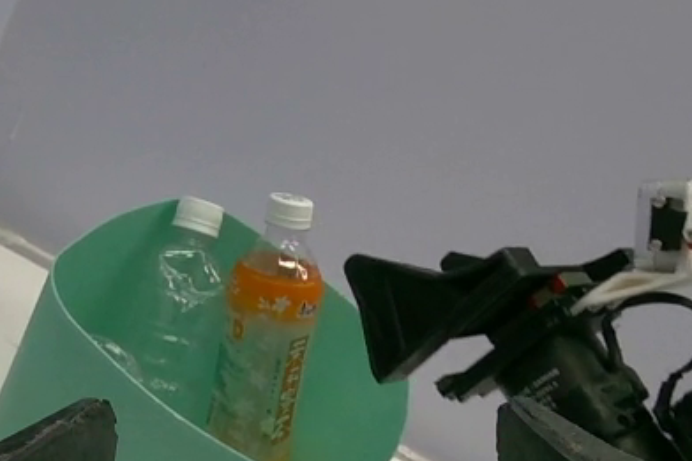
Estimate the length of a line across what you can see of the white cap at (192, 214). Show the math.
True size ≈ 3.1 cm
Endpoints: (176, 209), (222, 224)
Size in pixels = sqrt((222 - 176)^2 + (224 - 209)^2) = 48 px
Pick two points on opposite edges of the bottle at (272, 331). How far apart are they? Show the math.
True size ≈ 5.6 cm
Endpoints: (227, 322), (310, 339)
Size in pixels = sqrt((310 - 227)^2 + (339 - 322)^2) = 85 px
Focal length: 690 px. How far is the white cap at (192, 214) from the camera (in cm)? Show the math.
Distance = focal length * true size / size in pixels = 690 * 3.1 / 48 = 44.6 cm
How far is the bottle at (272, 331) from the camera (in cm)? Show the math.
Distance = focal length * true size / size in pixels = 690 * 5.6 / 85 = 45.5 cm
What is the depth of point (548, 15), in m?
0.628
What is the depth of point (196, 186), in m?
0.733
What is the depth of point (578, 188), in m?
0.715
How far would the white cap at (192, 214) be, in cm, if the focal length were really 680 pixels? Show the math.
Distance = focal length * true size / size in pixels = 680 * 3.1 / 48 = 43.9 cm
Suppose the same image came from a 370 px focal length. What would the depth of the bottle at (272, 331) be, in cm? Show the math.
Distance = focal length * true size / size in pixels = 370 * 5.6 / 85 = 24.4 cm
